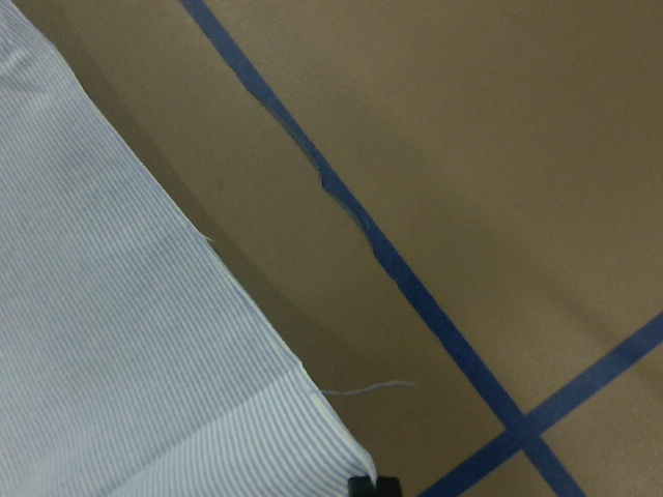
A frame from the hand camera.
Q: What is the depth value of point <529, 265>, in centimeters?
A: 21.7 cm
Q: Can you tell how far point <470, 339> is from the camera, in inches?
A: 8.5 in
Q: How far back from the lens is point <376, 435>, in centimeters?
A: 21.4 cm
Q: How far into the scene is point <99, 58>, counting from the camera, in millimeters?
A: 252 mm
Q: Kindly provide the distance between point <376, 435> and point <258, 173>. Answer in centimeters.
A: 13.5 cm
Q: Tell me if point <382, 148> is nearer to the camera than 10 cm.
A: No
